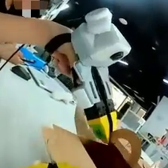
<question>I need the actual distance from pixel (86,7) to the box wall at pixel (71,150), not the on-screen one.
(A) 57.7 ft
(B) 6.4 ft
(C) 27.8 ft
(D) 13.4 ft</question>
<answer>(D) 13.4 ft</answer>
<question>Is the distance from the camera to pixel (134,19) smaller than the distance from the camera to the box wall at pixel (71,150)?
(A) No
(B) Yes</question>
<answer>(A) No</answer>
<question>Give the depth of pixel (78,6) relative to the camera.
(A) 12.2 ft
(B) 5.7 ft
(C) 25.9 ft</question>
<answer>(A) 12.2 ft</answer>
<question>Tell me the distance from the camera to pixel (103,1).
(A) 9.5 ft
(B) 4.0 ft
(C) 14.5 ft
(D) 6.2 ft</question>
<answer>(A) 9.5 ft</answer>
